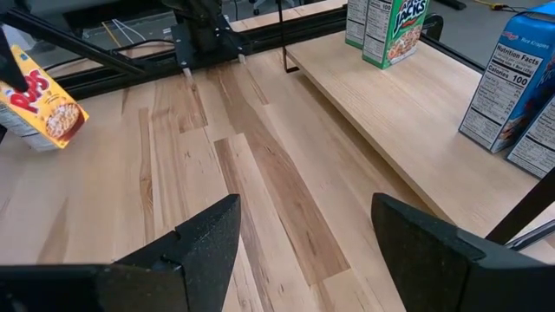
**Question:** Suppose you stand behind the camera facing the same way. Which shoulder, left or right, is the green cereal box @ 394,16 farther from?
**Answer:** left

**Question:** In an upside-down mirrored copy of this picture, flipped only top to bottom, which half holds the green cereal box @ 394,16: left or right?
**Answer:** right

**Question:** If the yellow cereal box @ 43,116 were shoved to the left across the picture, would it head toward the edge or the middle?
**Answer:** the edge

